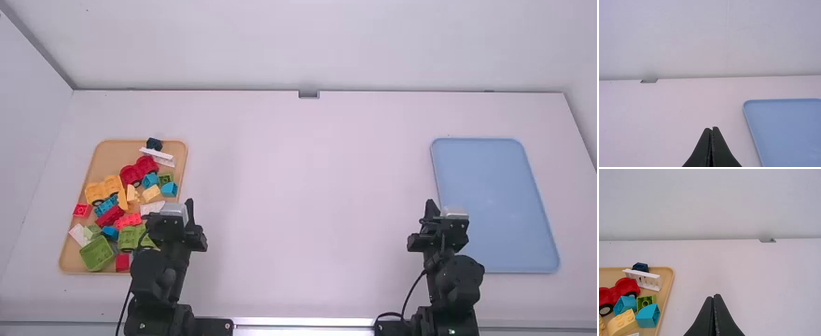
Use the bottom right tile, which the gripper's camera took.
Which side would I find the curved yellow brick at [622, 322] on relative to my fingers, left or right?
With the gripper as reference, the curved yellow brick at [622, 322] sits to the left.
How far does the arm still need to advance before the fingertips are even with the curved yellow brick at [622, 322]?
The curved yellow brick at [622, 322] lies ahead of the gripper tips, along the gripper axis, by 3.8 in.
